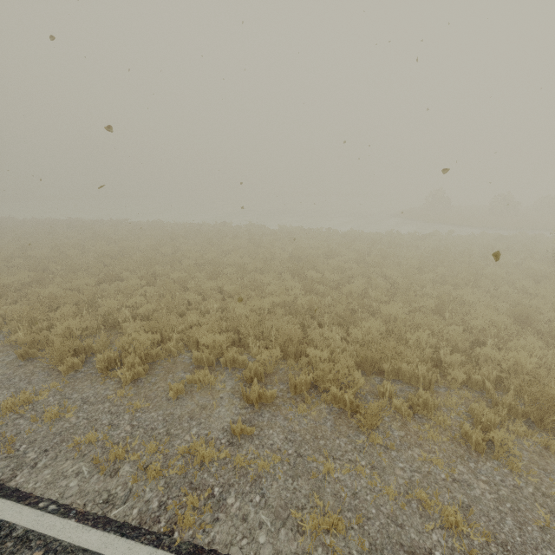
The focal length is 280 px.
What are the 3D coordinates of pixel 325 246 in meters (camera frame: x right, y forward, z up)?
(2.49, 14.38, 1.59)

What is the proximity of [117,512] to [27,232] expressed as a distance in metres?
23.5

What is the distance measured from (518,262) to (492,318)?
777 centimetres

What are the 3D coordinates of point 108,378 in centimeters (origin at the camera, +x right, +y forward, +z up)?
(-330, 543, -198)

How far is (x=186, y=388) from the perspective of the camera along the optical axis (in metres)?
5.17

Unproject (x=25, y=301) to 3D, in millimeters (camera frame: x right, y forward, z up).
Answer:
(-7972, 8781, -755)

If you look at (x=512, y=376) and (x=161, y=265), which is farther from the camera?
(x=161, y=265)

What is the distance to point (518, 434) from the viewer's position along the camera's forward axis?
417 cm

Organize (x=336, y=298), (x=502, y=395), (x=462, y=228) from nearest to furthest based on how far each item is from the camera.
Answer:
1. (x=502, y=395)
2. (x=336, y=298)
3. (x=462, y=228)

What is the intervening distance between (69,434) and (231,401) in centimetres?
245

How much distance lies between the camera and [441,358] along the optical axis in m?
6.00

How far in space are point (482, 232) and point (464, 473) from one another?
18416 mm

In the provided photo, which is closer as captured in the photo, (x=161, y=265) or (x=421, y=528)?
(x=421, y=528)

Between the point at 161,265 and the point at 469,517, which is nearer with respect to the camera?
the point at 469,517

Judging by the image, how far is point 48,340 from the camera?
6387mm

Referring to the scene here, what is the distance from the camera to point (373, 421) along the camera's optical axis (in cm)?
417

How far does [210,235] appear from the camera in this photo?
1897 cm

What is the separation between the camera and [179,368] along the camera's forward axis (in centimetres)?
570

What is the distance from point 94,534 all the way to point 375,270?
10.4 metres

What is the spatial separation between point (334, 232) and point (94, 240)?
1534 cm

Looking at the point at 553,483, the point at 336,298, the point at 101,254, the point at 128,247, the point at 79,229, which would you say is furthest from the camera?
the point at 79,229

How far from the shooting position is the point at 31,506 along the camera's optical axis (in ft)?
10.4
